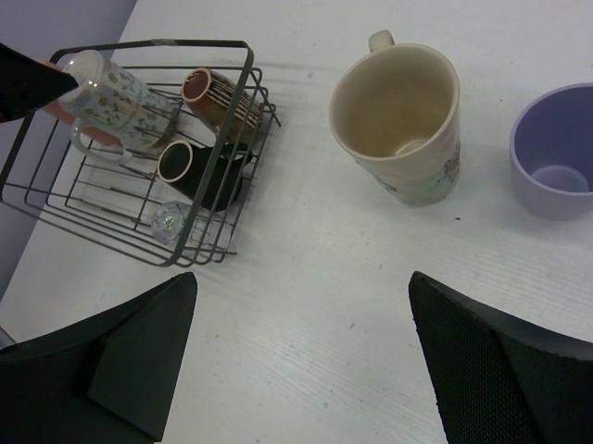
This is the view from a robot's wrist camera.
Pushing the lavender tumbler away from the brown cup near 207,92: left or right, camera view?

right

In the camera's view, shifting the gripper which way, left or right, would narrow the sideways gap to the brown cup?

left

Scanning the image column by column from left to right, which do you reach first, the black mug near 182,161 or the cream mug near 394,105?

the black mug

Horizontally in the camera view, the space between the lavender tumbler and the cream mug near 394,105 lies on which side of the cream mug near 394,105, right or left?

right

